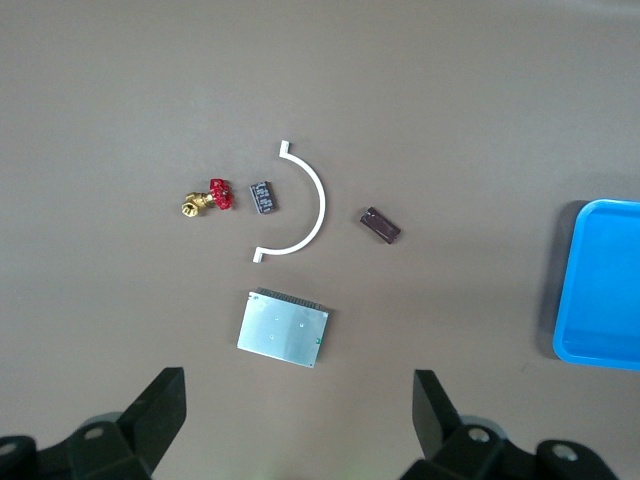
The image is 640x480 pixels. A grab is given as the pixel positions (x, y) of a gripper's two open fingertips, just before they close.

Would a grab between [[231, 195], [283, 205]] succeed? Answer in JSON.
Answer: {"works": false, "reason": "blocked"}

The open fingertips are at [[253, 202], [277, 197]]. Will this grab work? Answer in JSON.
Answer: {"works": true}

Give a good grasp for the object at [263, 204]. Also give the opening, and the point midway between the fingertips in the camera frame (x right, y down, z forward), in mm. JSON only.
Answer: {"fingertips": [[250, 202], [277, 192]], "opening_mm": 47, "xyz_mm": [-95, -76, 626]}

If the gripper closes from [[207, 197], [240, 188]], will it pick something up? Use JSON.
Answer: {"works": true}

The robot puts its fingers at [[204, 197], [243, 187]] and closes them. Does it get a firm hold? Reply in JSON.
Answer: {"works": true}

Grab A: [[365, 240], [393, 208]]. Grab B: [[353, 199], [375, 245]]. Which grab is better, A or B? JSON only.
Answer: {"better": "A", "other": "slips"}

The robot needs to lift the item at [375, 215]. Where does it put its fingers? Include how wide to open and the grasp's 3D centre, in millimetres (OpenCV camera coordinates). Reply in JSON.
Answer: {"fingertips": [[370, 236], [389, 213]], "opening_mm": 48, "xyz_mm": [91, -31, 624]}

